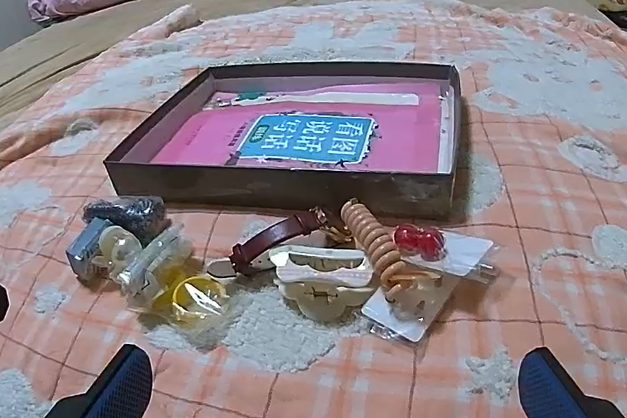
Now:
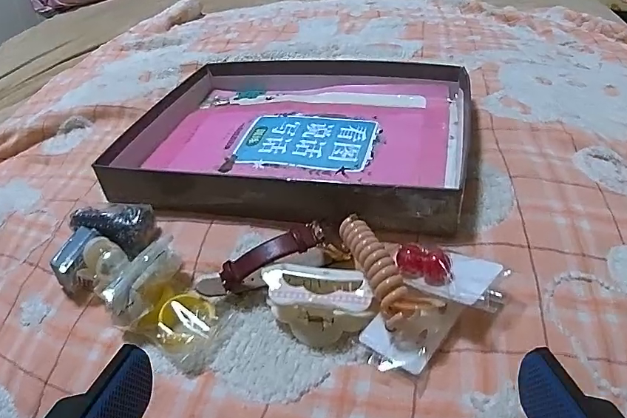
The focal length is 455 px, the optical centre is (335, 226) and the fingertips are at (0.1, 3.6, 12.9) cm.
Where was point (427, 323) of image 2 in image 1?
[424, 295]
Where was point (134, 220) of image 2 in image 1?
[145, 211]
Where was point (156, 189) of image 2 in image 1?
[164, 183]
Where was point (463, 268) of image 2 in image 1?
[456, 244]
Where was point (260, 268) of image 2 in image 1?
[267, 250]
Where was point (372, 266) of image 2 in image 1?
[372, 243]
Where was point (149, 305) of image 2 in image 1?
[164, 286]
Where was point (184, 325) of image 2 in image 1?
[197, 304]
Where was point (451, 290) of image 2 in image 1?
[445, 264]
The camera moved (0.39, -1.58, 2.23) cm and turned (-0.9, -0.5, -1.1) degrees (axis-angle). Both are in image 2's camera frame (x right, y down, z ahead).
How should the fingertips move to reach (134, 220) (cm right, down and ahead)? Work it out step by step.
Same point in image 1: (145, 211)
Lens distortion: significant, but it mostly cancels in the depth
Corrected for the turn = (145, 211) rotated by (0.9, 0.5, 1.1) degrees = (150, 200)
Disparity in y = 200 - 220 = -20 px
Pixels from centre = 200 - 226 = -26 px
Depth = (focal length * move down - pixels from centre * move ahead) / disparity = (455 * (-1.58) - (-26) * 2.23) / (-20) = (-718.9 - (-57.98)) / (-20) = -660.92 / (-20) = 33.0 cm
Right of the camera: about -15.7 cm
Down from the camera: about -0.4 cm
Offset = (right, down, depth) - fingertips = (-15.7, -0.4, 33.0) - (0.1, 3.6, 12.9) = (-15.8, -4.0, 20.1) cm
Would closing now pinch that exact spot? no
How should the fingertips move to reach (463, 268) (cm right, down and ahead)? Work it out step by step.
Same point in image 1: (456, 244)
Lens distortion: small
Corrected for the turn = (456, 244) rotated by (0.9, 0.5, 1.1) degrees = (460, 239)
Disparity in y = 239 - 268 = -29 px
Pixels from centre = 239 - 226 = 13 px
Depth = (focal length * move down - pixels from centre * move ahead) / disparity = (455 * (-1.58) - 13 * 2.23) / (-29) = (-718.9 - 28.99) / (-29) = -747.89 / (-29) = 25.8 cm
Right of the camera: about 7.5 cm
Down from the camera: about 2.5 cm
Offset = (right, down, depth) - fingertips = (7.5, 2.5, 25.8) - (0.1, 3.6, 12.9) = (7.4, -1.1, 12.9) cm
Would closing now pinch that exact spot? no
